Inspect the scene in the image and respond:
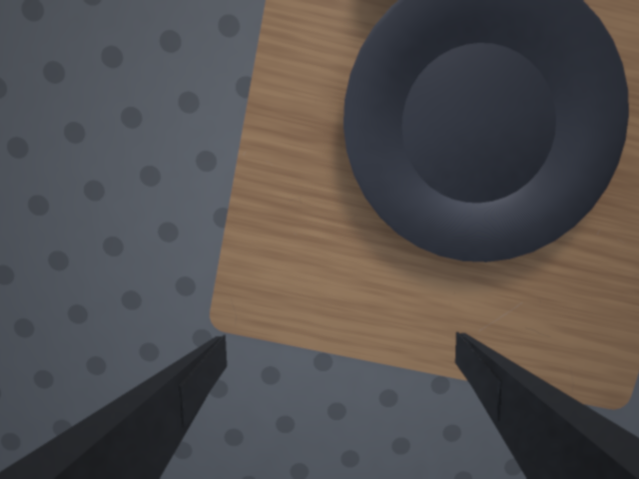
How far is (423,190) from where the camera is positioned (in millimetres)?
231

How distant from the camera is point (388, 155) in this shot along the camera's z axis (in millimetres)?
227

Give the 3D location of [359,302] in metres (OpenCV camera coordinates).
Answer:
(0.033, 0.050, 0.250)

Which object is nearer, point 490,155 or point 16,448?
point 490,155

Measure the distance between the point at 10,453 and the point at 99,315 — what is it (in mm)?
142

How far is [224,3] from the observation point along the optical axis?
23.5cm

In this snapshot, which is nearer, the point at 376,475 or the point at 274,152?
the point at 274,152

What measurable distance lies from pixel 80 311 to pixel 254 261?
0.470 ft

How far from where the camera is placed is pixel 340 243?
9.70 inches

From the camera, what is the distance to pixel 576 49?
20.8cm

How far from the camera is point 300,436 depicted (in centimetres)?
26.6

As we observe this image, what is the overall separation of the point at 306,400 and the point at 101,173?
238mm

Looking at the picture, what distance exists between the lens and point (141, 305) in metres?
0.264

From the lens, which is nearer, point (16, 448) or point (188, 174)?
point (188, 174)

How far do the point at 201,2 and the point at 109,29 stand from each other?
0.069m

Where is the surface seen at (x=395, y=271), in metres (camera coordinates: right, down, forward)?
(0.061, 0.026, 0.245)

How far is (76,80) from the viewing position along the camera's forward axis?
24.9 centimetres
